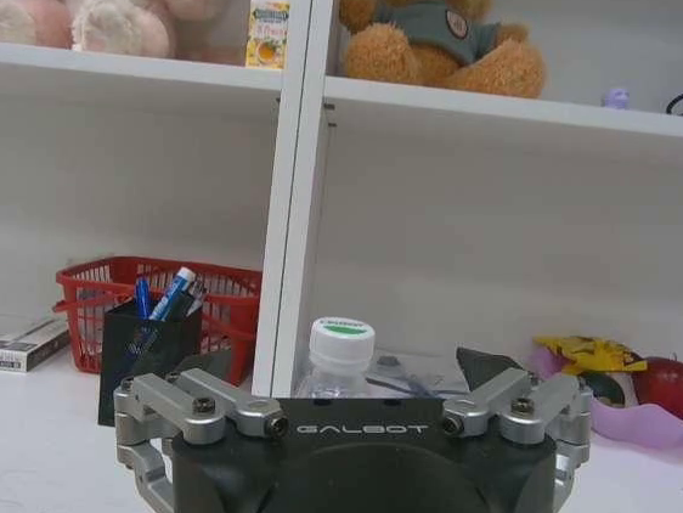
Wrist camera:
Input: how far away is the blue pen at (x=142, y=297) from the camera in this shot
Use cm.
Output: 48.2cm
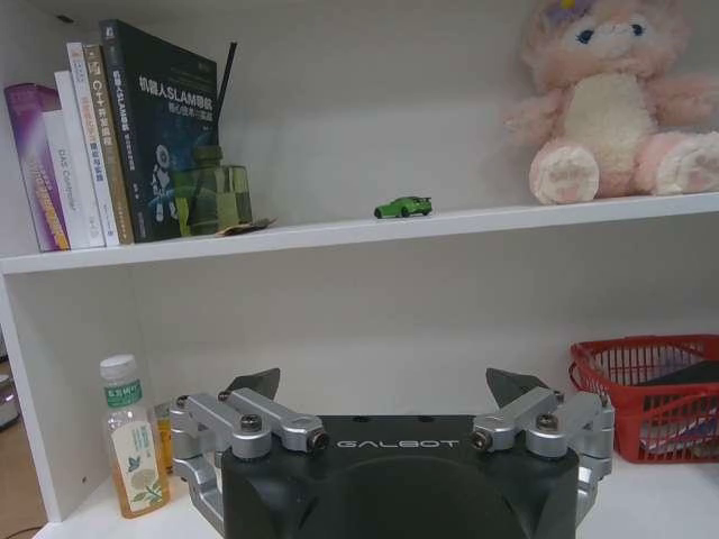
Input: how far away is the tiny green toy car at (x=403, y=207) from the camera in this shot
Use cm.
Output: 52.7cm
